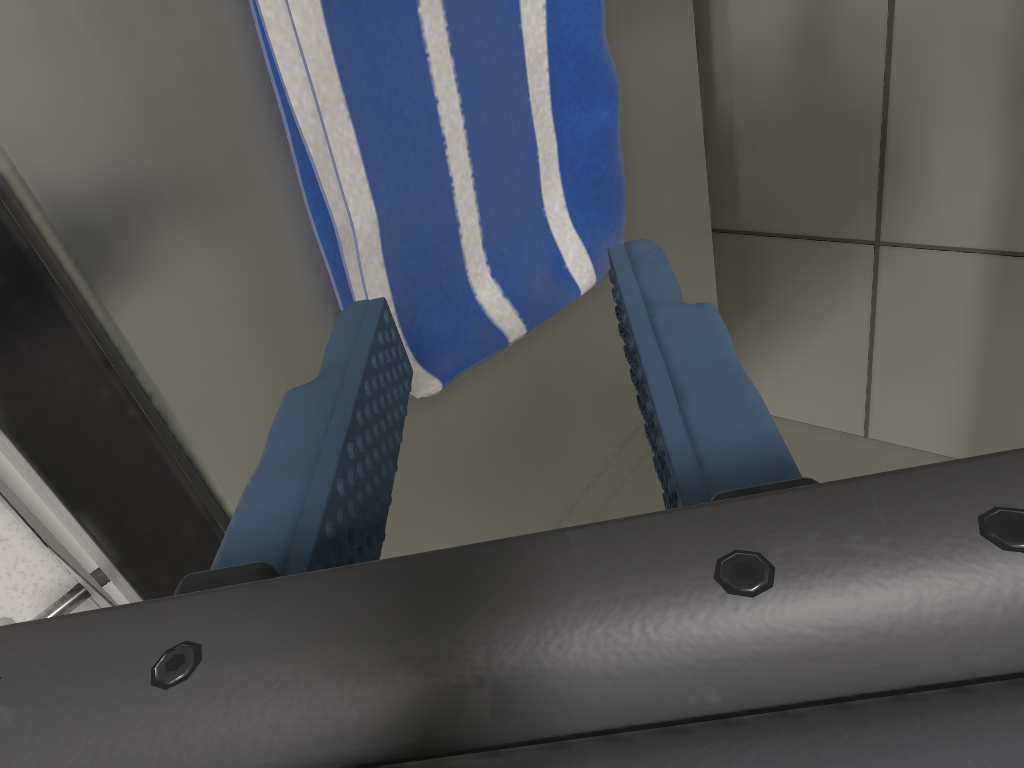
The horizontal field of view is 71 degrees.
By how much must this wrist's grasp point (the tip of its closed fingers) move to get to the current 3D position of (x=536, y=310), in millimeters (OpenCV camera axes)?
(11, -14, 133)

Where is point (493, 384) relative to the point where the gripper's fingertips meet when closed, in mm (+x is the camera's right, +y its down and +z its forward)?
(-6, 15, 152)

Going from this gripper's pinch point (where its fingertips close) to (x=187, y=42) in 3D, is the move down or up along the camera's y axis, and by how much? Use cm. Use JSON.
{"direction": "up", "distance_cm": 7.1}

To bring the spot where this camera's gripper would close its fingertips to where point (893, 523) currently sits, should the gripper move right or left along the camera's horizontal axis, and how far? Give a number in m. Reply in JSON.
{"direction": "right", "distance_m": 0.033}

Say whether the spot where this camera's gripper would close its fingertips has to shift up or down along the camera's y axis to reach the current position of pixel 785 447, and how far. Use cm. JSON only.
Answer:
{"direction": "down", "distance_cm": 2.3}

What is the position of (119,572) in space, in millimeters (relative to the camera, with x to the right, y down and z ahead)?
(-109, 53, 200)

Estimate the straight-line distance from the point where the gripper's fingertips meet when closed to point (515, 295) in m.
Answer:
0.132

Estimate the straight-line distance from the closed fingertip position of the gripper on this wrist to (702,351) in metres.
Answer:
0.056

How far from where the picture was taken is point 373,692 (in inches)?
2.26

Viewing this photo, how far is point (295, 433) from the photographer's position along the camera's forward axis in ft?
0.372

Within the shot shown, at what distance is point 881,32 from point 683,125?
0.421 feet

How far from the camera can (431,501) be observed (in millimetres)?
288

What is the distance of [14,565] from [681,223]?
0.436 metres

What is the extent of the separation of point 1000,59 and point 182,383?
0.422m

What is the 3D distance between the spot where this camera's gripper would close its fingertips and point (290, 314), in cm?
9.6

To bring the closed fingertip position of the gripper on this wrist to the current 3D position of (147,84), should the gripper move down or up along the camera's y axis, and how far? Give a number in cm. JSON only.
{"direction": "up", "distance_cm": 5.8}

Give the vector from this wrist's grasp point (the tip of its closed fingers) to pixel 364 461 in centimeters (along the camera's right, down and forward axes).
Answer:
(-2.3, 2.8, -3.5)

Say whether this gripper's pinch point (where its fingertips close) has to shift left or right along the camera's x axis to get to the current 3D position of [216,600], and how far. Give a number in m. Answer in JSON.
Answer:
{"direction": "left", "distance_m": 0.027}

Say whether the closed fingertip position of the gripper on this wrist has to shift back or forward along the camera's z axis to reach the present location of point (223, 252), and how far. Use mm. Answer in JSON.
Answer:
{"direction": "forward", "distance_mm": 48}

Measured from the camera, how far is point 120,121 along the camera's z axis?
0.567 ft
